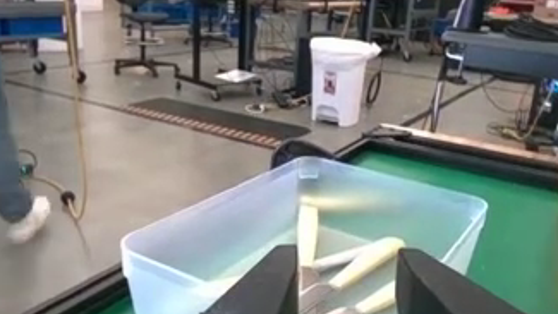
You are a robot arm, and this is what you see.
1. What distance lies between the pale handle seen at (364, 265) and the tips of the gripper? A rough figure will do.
Approximately 37 cm
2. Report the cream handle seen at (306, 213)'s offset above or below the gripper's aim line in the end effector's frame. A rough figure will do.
17 cm down
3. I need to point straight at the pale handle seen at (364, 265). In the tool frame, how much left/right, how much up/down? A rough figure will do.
4 cm right, 18 cm down
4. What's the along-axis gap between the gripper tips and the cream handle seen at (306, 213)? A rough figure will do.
Approximately 40 cm
